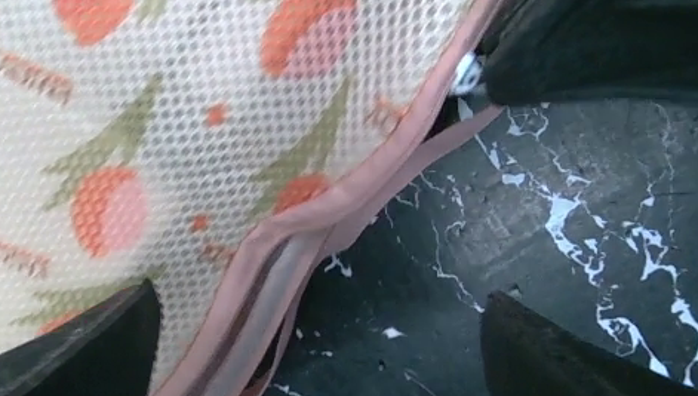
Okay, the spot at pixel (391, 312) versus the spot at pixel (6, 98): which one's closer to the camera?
The spot at pixel (6, 98).

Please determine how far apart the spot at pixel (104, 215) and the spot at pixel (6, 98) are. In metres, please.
0.043 m.

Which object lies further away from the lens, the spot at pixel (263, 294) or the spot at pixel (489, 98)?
The spot at pixel (263, 294).

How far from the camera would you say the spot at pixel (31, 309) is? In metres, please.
0.185 m.

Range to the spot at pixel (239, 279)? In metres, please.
0.175 m.

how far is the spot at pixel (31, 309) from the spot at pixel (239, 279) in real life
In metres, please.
0.066 m.

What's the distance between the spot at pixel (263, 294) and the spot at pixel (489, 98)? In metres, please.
0.080 m.

